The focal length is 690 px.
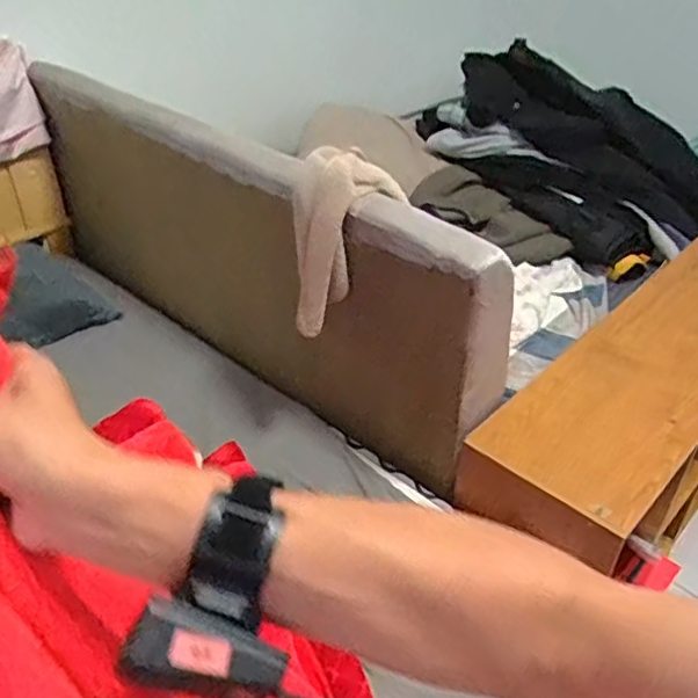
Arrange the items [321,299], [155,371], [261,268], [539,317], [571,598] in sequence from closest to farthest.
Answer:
[571,598]
[321,299]
[261,268]
[155,371]
[539,317]

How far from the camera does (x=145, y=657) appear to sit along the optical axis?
0.285 metres

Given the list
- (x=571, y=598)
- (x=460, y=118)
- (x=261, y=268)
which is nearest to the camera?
(x=571, y=598)

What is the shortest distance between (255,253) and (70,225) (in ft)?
2.775

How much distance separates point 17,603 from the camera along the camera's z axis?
0.323 m

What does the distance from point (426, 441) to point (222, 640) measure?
3.572 feet

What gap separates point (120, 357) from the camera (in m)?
1.699

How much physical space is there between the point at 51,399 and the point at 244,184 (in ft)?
3.812

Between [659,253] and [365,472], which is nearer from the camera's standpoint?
[365,472]

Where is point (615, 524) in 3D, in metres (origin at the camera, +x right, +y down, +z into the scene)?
(0.410, 0.271, 1.061)

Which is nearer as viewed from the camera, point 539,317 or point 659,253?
point 539,317

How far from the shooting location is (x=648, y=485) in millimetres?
1133

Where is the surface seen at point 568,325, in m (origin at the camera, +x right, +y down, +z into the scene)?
(0.584, -0.063, 1.831)

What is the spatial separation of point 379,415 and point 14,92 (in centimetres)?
132.4

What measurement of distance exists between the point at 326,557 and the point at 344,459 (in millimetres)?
1037

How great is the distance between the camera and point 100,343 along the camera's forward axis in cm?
174.4

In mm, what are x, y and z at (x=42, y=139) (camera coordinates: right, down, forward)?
(-845, -577, 1898)

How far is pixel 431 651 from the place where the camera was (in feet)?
1.037

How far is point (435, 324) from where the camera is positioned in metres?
1.182

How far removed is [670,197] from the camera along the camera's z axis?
2.128 meters

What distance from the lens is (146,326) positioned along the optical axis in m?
1.779

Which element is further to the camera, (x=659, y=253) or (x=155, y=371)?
(x=659, y=253)

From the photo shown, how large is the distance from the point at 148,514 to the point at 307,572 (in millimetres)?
77
